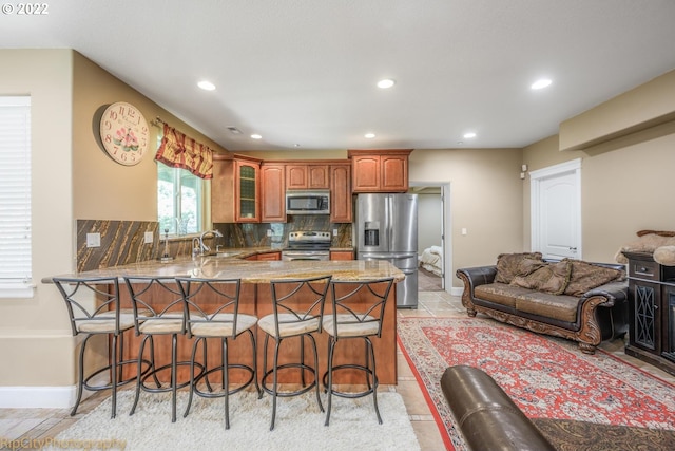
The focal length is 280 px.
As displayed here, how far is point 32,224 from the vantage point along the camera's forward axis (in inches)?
82.7

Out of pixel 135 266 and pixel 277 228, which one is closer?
pixel 135 266

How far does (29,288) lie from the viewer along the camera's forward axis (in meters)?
2.10

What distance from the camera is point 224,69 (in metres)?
2.39

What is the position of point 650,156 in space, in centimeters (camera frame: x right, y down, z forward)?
(333, -73, 302)

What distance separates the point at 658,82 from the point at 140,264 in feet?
16.4

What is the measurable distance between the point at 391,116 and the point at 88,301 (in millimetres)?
3459

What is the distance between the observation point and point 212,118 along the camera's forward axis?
138 inches

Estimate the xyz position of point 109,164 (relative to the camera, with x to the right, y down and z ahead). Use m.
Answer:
(-1.93, -0.52, 2.40)

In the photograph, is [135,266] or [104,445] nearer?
[104,445]

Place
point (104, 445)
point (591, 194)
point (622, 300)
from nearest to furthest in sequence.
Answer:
point (104, 445), point (622, 300), point (591, 194)

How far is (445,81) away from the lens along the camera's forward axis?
8.54ft

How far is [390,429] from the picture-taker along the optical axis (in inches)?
70.4

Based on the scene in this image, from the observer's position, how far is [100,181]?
2322mm

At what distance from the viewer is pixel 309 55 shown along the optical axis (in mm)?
2195

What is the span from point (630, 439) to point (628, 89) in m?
3.36

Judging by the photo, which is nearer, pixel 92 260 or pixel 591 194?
pixel 92 260

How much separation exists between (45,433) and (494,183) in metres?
6.00

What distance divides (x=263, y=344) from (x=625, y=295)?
3513 millimetres

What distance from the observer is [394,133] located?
162 inches

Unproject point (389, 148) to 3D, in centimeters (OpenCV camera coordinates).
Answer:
(89, -132, 485)

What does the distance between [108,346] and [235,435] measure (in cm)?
140

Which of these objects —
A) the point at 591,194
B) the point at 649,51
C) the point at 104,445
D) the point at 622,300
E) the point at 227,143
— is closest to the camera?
the point at 104,445
